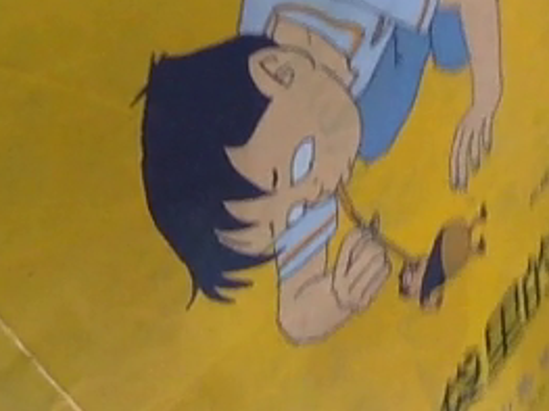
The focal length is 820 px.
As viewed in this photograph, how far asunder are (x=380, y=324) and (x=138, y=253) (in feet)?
0.175

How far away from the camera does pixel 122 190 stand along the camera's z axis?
0.092 m

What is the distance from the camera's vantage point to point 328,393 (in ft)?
0.431

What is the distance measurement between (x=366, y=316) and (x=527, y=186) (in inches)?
1.77

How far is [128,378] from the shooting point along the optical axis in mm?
102

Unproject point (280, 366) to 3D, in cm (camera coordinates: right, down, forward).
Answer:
(0.1, 2.3, 12.1)

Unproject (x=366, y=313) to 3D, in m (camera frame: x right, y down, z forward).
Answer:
(0.014, 0.017, 0.132)

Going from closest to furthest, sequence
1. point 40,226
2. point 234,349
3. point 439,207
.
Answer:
point 40,226, point 234,349, point 439,207

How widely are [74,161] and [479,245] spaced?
0.284ft

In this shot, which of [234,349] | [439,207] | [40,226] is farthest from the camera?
[439,207]

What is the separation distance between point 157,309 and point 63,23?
0.038 m

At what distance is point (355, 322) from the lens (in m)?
0.131

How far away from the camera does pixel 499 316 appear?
16.3cm

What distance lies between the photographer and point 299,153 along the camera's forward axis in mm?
109

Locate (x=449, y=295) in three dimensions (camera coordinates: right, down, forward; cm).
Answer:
(3.1, 1.6, 14.8)

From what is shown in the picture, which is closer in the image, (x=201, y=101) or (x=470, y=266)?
(x=201, y=101)

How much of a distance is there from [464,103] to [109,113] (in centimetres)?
6.7

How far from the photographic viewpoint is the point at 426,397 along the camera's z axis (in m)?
0.153

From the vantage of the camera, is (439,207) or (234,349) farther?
(439,207)

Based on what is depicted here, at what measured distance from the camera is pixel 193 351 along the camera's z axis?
0.354 feet

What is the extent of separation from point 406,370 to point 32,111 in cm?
8.8

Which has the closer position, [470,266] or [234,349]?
[234,349]

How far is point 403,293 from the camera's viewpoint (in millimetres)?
138
